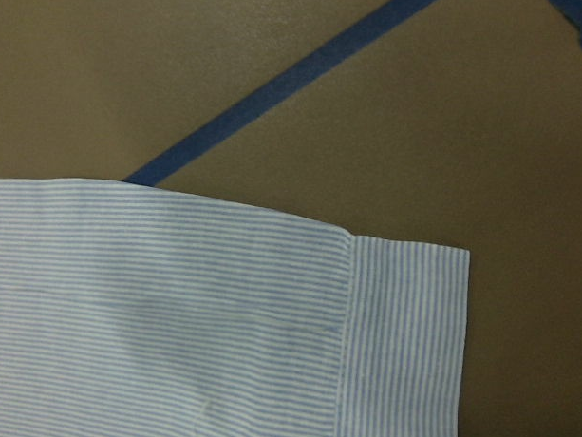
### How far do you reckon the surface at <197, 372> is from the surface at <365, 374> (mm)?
69 millimetres

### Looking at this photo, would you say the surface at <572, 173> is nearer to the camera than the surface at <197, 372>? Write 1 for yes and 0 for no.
1

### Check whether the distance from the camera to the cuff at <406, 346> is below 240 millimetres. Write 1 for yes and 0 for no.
1

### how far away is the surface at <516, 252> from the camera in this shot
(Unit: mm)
159 millimetres

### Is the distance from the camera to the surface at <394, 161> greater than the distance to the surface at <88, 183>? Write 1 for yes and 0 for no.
0

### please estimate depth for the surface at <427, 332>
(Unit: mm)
163 millimetres

